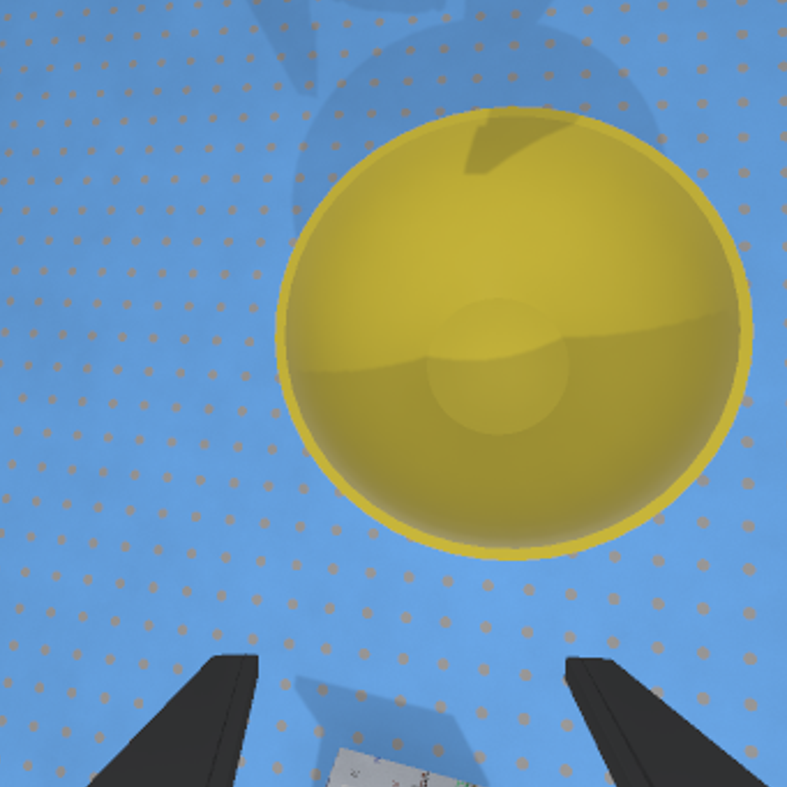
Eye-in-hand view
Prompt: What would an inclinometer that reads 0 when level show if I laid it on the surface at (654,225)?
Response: 73°

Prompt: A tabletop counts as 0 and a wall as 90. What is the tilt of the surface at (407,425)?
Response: 46°

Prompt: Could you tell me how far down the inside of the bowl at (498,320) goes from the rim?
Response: 81 mm

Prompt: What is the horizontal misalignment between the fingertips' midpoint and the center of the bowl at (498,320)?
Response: 90 mm

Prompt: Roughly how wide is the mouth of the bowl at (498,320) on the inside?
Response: 154 mm

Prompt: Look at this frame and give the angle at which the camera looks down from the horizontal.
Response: 78°

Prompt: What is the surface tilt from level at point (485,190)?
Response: 63°

